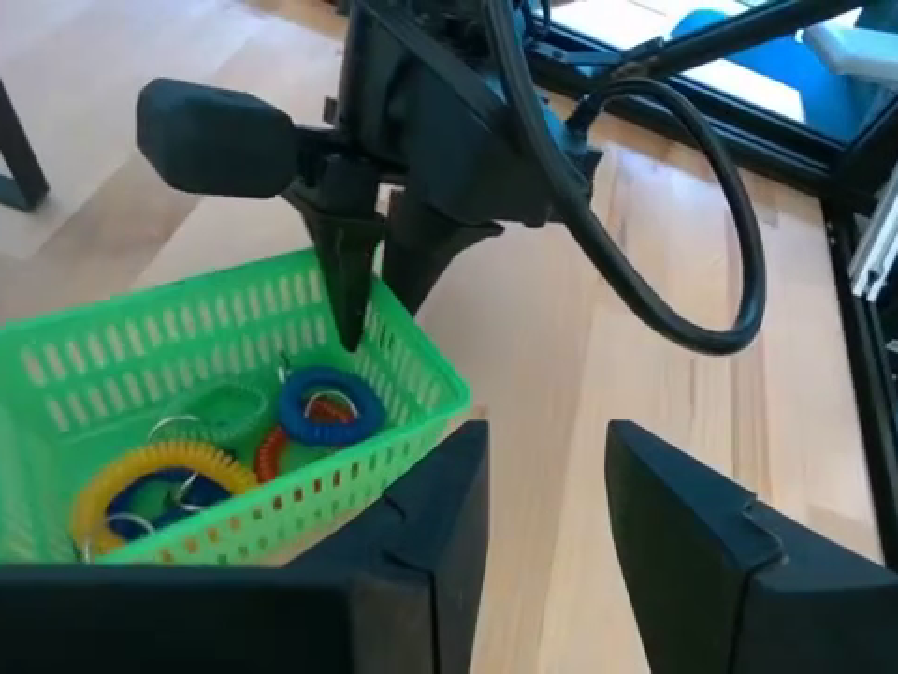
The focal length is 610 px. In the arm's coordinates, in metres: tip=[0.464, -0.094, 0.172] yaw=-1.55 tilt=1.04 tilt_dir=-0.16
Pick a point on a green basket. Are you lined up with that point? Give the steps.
Green basket: pixel (66, 377)
Going straight down, the gripper lands at: (387, 646)
Gap right in the image ≈ -0.136 m
Gap up in the image ≈ 0.076 m
Image right, in the arm's axes = (cos(yaw), sin(yaw)) = (cos(-1.55), sin(-1.55)) = (0.021, -1.000)
Image up, in the arm's axes = (-sin(yaw), cos(yaw)) = (1.000, 0.021)
Move = gap right × image right + gap up × image up = -0.136 × (0.021, -1.000) + 0.076 × (1.000, 0.021) = (0.073, 0.138) m
Target = tip + move = (0.464, -0.094) + (0.073, 0.138) = (0.537, 0.044) m
Length of the move = √(0.073² + 0.138²) = 0.156 m
Lined up (within 0.02 m)? 0.156 ≥ 0.02, so no
